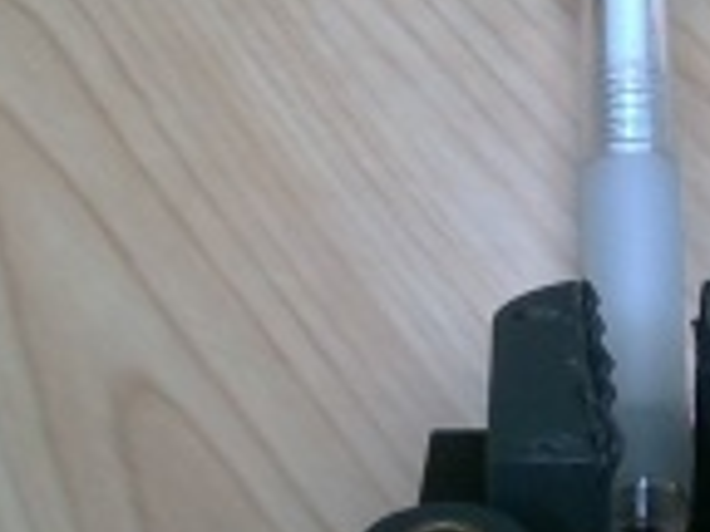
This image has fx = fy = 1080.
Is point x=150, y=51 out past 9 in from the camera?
No

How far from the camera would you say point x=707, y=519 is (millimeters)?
81 mm

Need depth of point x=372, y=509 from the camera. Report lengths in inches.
4.4 in

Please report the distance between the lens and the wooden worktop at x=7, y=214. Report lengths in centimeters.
14.2 cm

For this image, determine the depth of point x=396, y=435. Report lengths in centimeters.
11.7 cm

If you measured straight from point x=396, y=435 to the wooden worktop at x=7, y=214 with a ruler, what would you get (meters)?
0.058 m

